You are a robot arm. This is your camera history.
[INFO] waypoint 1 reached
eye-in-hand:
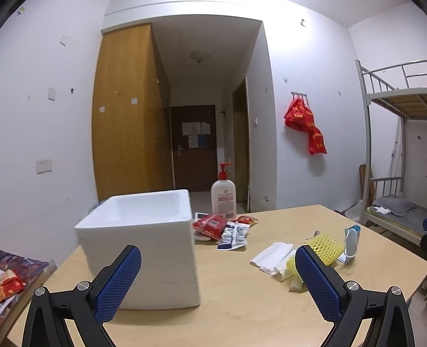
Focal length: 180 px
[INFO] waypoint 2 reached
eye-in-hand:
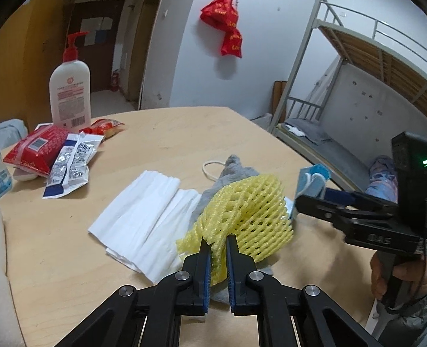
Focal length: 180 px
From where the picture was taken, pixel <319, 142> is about 145 cm away.
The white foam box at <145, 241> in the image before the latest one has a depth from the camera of 21 cm.
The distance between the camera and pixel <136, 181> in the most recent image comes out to 22 cm.
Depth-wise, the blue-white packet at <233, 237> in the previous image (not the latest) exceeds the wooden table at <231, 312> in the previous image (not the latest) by 23 cm.
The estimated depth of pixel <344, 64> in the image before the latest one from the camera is 170 cm.
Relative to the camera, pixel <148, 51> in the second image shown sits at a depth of 170 cm.
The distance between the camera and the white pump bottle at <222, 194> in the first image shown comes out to 57 cm.
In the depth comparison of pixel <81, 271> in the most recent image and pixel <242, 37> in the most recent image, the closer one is pixel <81, 271> in the most recent image.
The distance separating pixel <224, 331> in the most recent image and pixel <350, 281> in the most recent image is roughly 18 cm.
